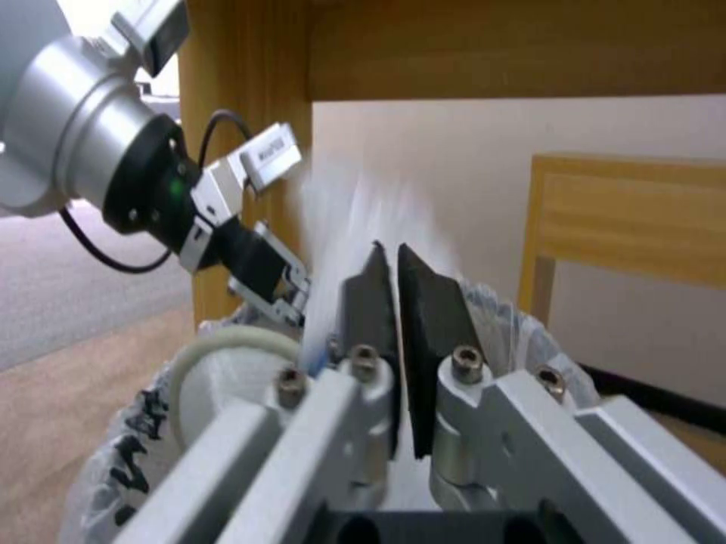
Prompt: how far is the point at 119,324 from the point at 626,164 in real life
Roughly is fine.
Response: roughly 59 inches

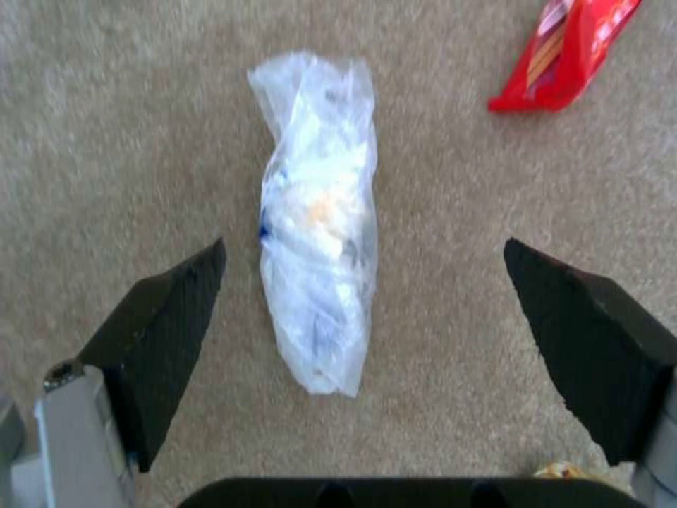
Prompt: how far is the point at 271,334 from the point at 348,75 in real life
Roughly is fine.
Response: roughly 6 inches

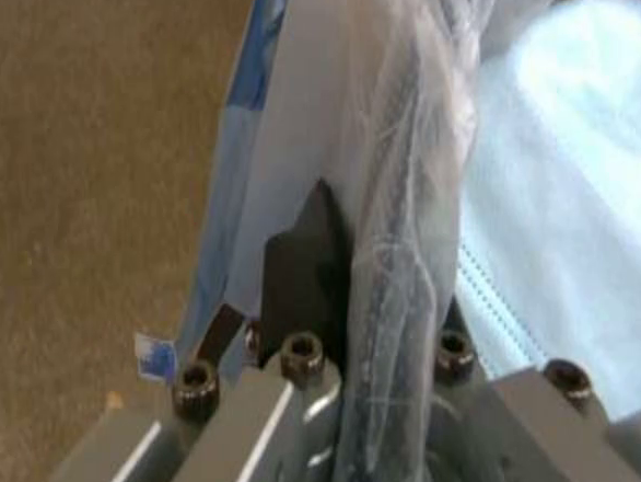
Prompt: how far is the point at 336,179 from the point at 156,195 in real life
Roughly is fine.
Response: roughly 19 inches

